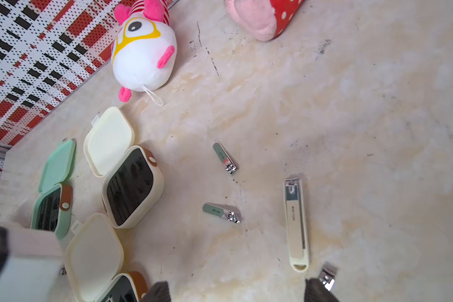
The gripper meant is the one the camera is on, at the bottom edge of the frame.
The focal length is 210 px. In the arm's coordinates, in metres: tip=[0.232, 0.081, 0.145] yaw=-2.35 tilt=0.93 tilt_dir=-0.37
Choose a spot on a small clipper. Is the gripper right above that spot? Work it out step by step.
Small clipper: at (294, 205)
Going straight down, the gripper lands at: (299, 281)
Gap right in the image ≈ 0.005 m, ignoring height (the point only appears left of the landing spot because of the viewpoint)
Gap up in the image ≈ 0.069 m
Image right, in the arm's axes = (cos(yaw), sin(yaw)) = (cos(-2.35), sin(-2.35)) = (-0.703, -0.711)
Image up, in the arm's axes = (-sin(yaw), cos(yaw)) = (0.711, -0.703)
Move = gap right × image right + gap up × image up = 0.005 × (-0.703, -0.711) + 0.069 × (0.711, -0.703) = (0.046, -0.052) m
Target = tip + move = (0.232, 0.081) + (0.046, -0.052) = (0.278, 0.029) m
Distance to move = √(0.046² + (-0.052)²) = 0.069 m
Lined up (within 0.02 m)? 0.069 ≥ 0.02, so no
